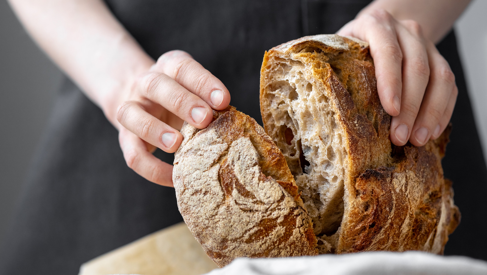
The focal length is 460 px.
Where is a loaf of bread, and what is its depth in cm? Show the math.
Position in the image: (311, 165)
Edge pixels: (175, 161), (442, 169)
Apparent span = sqrt((442 - 175)**2 + (169 - 161)**2) = 267 px
Real span ~ 19.0 cm
Depth = focal length * real span / apparent span = 460 * 19.0 / 267 = 32.7 cm
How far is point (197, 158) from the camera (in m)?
0.318
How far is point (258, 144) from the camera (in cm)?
32.0
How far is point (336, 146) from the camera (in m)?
0.324
